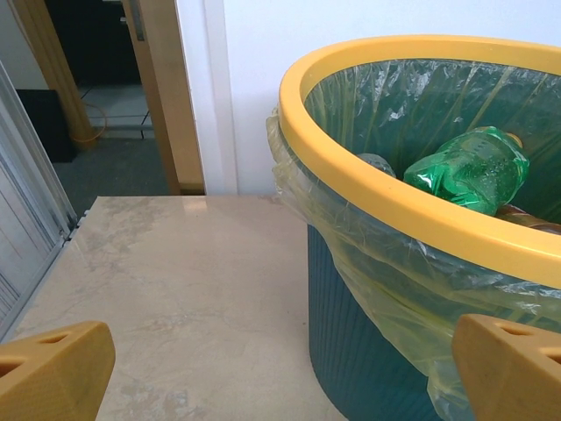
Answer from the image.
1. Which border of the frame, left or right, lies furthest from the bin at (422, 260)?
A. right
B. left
B
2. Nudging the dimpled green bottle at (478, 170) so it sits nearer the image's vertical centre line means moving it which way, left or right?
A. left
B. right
A
